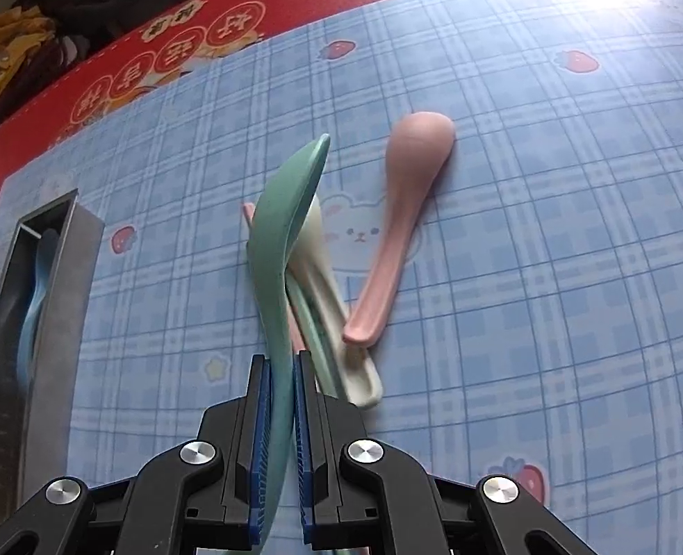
1. How far away does the tray at x=44, y=349 sit from the point where this was shot? Answer in a sentence.
I'd say 23.2 centimeters.
2. depth of the cream spoon at x=328, y=306
Tell me briefly.
21.2 centimeters from the camera.
3. how far the spot at x=476, y=362 from the cream spoon at x=328, y=306
Tell me briefly.
Looks like 7.7 centimeters.
4. Guess how far the spot at x=531, y=449 is from the lens. Answer in a sentence.
I'd estimate 15.9 centimeters.
5. Is the spot at x=535, y=34 nearer the camera than the spot at x=620, y=71, or is it the reverse? Answer in a sentence.
I'd say the spot at x=620, y=71.
6. Along the viewing direction, how far away is the pink spoon at x=401, y=223? Tell me briefly.
Approximately 21.5 centimeters.
